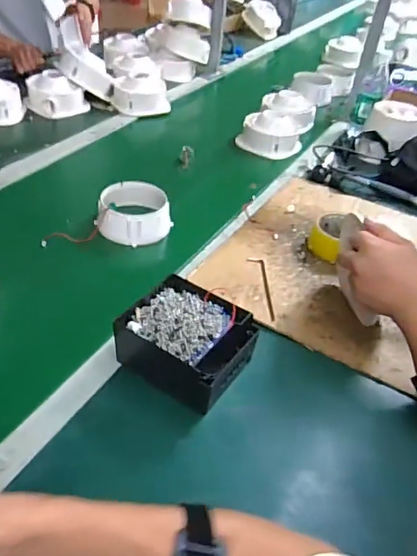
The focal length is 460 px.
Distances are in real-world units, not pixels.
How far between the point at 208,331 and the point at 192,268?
204mm

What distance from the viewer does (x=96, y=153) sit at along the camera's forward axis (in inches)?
50.46

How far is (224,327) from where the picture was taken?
55.1 centimetres

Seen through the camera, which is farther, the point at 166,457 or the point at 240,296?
the point at 240,296

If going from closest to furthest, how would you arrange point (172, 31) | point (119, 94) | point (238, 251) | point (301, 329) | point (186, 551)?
point (186, 551) → point (301, 329) → point (238, 251) → point (119, 94) → point (172, 31)

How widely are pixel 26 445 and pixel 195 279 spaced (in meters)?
0.342

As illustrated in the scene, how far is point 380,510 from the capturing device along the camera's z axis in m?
0.457

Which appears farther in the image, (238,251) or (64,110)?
(64,110)

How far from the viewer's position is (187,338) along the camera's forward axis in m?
0.529

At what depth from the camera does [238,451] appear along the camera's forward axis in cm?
50.7

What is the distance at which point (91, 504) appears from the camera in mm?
286

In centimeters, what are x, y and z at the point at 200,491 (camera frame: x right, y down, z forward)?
(-0.9, 24.2, 49.1)

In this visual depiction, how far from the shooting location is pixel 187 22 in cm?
137.2

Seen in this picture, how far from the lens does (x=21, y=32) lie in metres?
1.569

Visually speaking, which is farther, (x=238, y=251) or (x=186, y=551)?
(x=238, y=251)

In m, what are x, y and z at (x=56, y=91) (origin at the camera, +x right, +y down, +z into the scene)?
(-0.347, -0.414, 1.097)

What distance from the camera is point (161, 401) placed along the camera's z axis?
530 mm

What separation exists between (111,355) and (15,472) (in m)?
0.177

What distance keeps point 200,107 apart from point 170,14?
255 mm

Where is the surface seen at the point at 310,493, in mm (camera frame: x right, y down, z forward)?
(110, 233, 475)

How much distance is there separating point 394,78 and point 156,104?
68.2 cm

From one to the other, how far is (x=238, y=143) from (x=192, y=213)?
0.219m

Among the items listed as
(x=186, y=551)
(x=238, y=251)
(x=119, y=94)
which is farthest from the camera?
(x=119, y=94)
